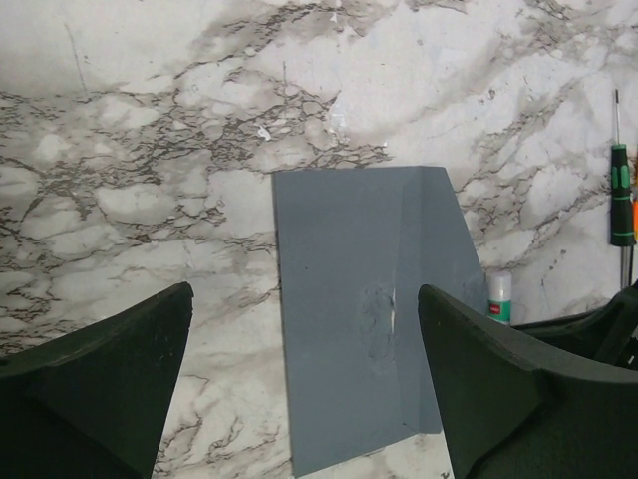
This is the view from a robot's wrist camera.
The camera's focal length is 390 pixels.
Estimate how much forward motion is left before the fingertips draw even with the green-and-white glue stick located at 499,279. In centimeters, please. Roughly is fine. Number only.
10
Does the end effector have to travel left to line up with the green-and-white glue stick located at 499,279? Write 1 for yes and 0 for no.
0
